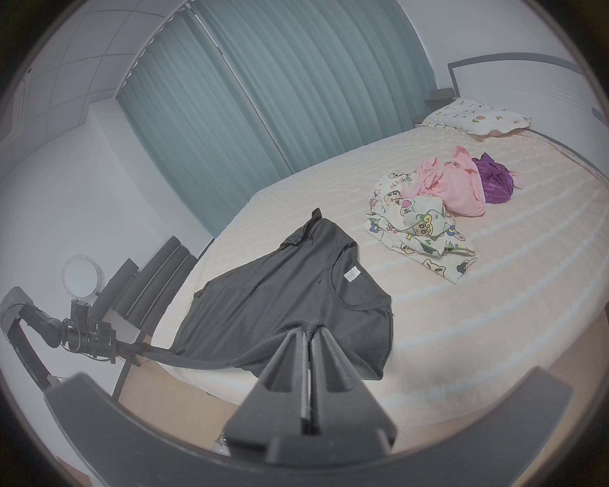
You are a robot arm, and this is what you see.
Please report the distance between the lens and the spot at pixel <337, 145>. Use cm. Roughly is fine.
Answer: 143 centimeters.
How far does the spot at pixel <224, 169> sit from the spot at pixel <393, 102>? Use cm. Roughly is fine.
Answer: 194 centimeters.
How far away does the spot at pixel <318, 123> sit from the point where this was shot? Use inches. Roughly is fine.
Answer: 52 inches.
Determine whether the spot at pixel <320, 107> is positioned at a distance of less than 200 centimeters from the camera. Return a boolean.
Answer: True
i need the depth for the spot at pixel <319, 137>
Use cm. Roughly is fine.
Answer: 141 centimeters.
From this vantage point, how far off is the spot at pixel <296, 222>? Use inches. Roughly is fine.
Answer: 25 inches.
